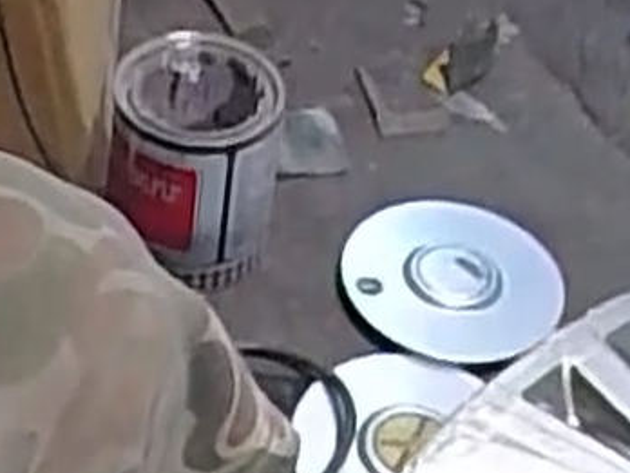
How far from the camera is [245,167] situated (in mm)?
826

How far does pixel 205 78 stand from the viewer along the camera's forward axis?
2.855 ft

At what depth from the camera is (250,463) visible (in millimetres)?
392

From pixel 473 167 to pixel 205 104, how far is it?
0.203 m

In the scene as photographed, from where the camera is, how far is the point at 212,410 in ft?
1.246

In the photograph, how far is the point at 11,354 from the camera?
0.975 ft

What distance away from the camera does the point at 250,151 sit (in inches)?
32.17

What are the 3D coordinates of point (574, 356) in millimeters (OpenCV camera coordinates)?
(72, 34, 396)

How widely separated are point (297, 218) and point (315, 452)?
0.173 metres

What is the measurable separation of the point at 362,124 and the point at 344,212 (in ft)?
0.326

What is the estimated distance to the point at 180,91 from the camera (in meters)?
0.889

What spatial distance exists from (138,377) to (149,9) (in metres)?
0.853

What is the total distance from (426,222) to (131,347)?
610 millimetres

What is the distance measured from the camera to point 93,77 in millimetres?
883

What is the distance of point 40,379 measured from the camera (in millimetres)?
299

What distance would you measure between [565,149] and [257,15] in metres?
0.250

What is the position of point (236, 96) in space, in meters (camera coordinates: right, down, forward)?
(-0.051, -0.088, 0.885)

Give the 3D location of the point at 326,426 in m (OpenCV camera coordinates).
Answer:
(0.007, 0.113, 0.818)
